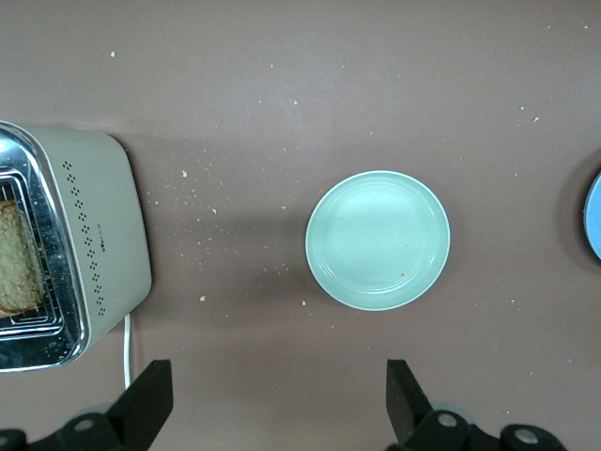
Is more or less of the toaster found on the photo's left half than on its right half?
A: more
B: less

A: more

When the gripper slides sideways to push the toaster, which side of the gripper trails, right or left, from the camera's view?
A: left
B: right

B: right

